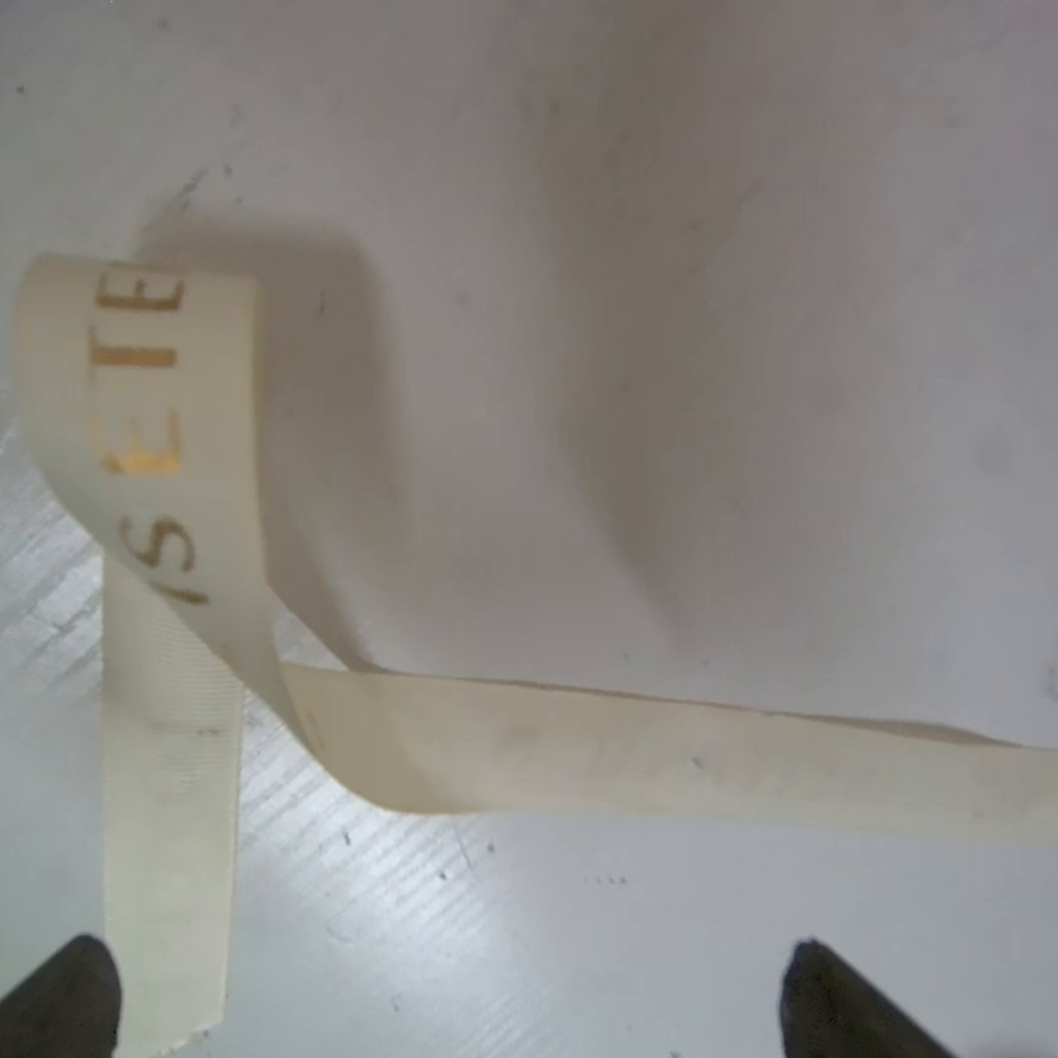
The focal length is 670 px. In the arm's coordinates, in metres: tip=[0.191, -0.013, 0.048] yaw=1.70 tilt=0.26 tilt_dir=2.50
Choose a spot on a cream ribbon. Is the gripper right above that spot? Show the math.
Cream ribbon: pixel (741, 771)
Where the gripper would land: (402, 806)
Offset right in the image: about 0.074 m
Offset up in the image: about 0.002 m
Image right, in the arm's axes = (cos(yaw), sin(yaw)) = (cos(1.70), sin(1.70)) = (-0.129, 0.992)
Image up, in the arm's axes = (-sin(yaw), cos(yaw)) = (-0.992, -0.129)
Move = offset right * image right + offset up * image up = 0.074 * (-0.129, 0.992) + 0.002 * (-0.992, -0.129) = (-0.012, 0.073) m
New position = tip + move = (0.191, -0.013) + (-0.012, 0.073) = (0.179, 0.060) m
Distance to move = sqrt((-0.012)^2 + 0.073^2) = 0.074 m
Lined up (within 0.02 m)? 0.074 >= 0.02, so no
